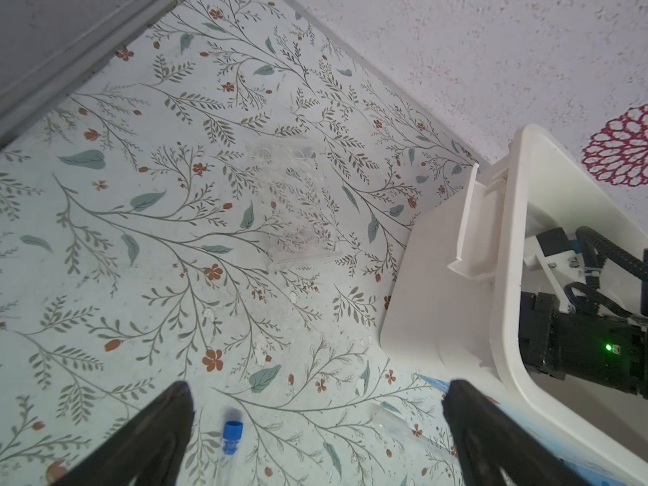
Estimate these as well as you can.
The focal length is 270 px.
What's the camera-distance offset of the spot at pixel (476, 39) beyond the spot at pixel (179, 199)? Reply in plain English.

Something like 13.4 centimeters.

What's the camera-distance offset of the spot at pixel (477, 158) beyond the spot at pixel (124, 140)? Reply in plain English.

Something like 24.3 centimeters.

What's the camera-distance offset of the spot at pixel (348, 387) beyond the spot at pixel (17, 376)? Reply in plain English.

Something like 9.6 centimeters.

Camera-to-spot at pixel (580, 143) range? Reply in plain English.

It's about 47.2 centimeters away.

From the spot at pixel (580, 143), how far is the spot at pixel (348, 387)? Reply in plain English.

They're about 55.1 centimeters apart.

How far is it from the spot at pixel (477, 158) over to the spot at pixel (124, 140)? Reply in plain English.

Straight line: 54.6 centimeters.

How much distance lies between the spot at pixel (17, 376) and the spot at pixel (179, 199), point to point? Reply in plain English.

About 17.0 centimeters apart.

